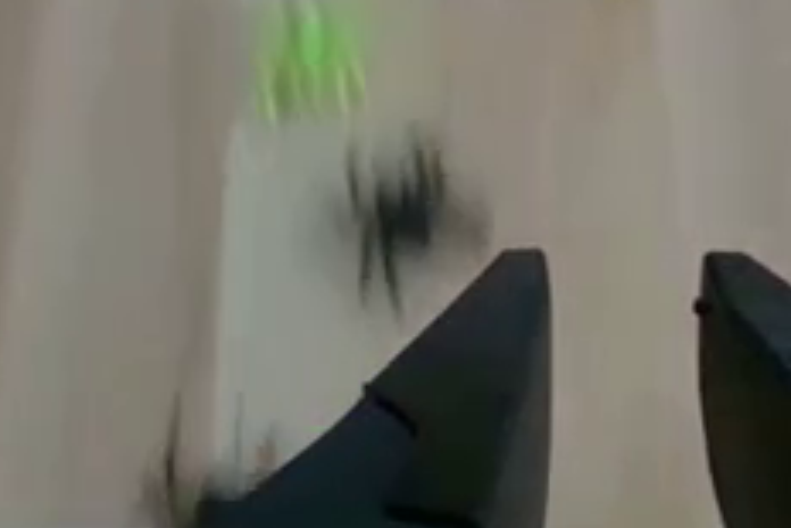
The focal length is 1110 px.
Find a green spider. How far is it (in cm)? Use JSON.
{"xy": [311, 76], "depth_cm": 23.3}
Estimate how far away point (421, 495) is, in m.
0.062
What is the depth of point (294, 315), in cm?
21.5
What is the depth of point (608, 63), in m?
0.230
